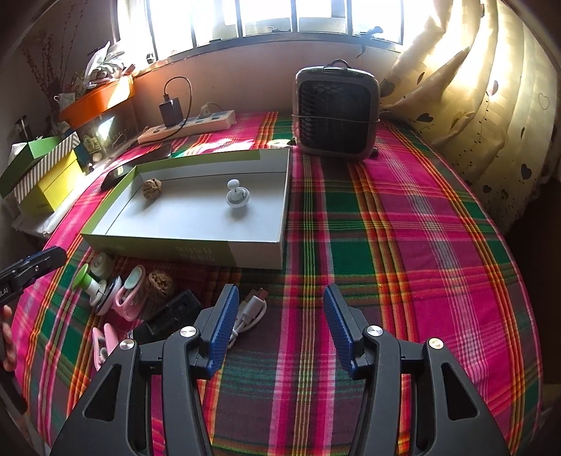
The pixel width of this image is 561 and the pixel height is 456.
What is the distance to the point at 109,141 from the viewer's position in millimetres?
447

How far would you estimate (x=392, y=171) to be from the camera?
27.2 cm

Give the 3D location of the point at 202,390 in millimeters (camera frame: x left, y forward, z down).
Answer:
(52, 113, 106)

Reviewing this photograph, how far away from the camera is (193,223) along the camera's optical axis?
21.9 centimetres

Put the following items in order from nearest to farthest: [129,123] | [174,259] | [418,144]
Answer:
[174,259]
[418,144]
[129,123]

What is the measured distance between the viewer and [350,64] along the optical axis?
38.4cm

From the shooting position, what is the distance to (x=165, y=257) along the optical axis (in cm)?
18.3

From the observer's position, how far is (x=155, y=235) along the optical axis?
213 millimetres

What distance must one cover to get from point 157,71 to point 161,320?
0.69 meters

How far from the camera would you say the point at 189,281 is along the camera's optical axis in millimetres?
174

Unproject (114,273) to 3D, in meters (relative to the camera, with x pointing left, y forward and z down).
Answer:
(0.178, 0.182, 0.040)

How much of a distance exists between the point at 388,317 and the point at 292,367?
0.260ft

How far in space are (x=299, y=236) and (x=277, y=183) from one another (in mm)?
86

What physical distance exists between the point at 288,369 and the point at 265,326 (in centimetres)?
3.6

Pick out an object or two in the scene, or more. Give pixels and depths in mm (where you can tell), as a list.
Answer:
- white cable (249, 312)
- small fan heater (337, 112): 235 mm
- black block (168, 316): 130 mm
- curtain (473, 88)
- green-and-white knob (86, 282)
- shallow cardboard box (196, 251): 166 mm

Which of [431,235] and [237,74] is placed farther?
[237,74]

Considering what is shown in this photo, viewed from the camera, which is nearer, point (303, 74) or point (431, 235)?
point (431, 235)

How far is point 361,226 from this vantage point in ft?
0.66
